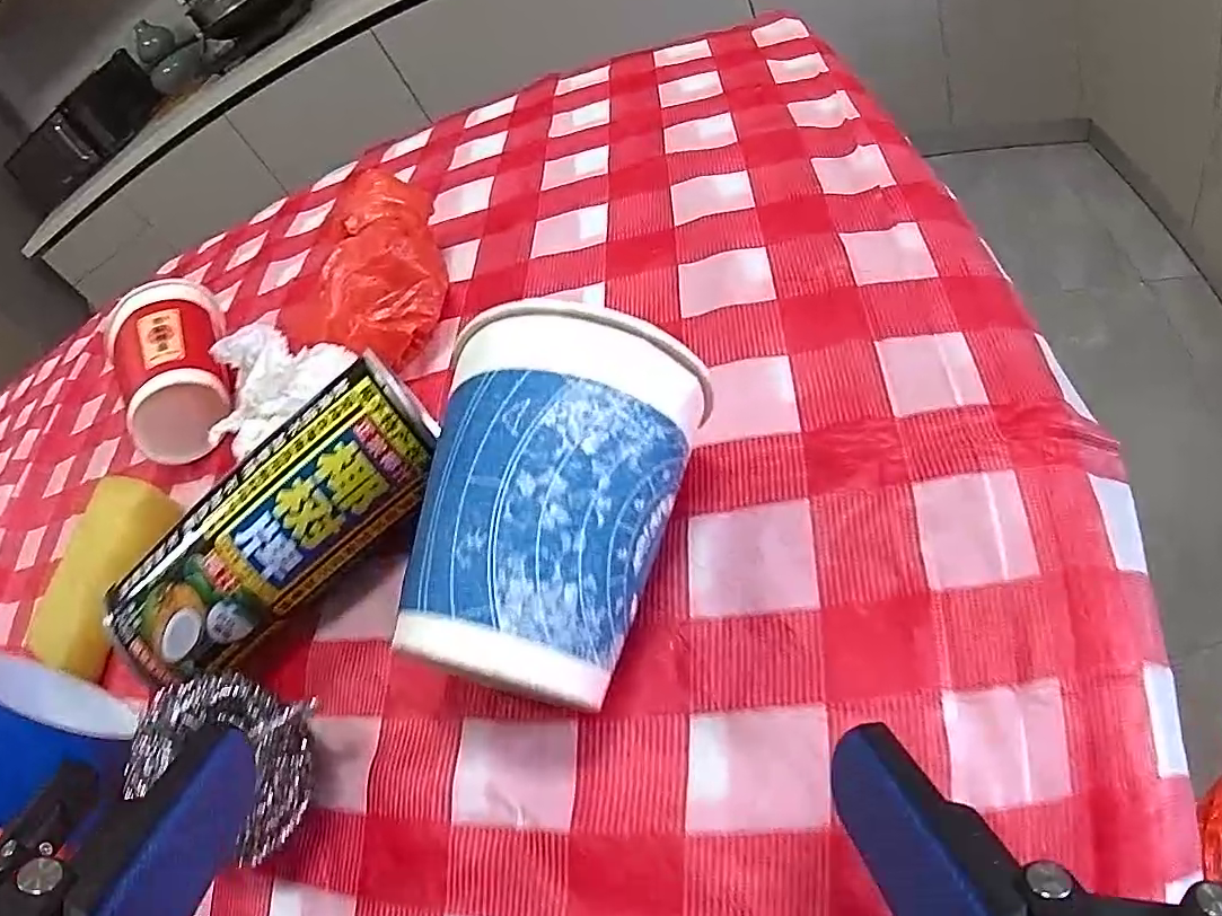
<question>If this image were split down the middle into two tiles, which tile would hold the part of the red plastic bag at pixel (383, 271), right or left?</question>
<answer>left</answer>
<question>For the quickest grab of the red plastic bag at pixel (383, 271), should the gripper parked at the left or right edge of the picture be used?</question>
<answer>left</answer>
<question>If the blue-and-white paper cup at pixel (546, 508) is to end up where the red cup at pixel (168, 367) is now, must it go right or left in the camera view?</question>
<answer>left</answer>
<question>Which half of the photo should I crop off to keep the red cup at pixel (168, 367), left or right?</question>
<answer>right</answer>
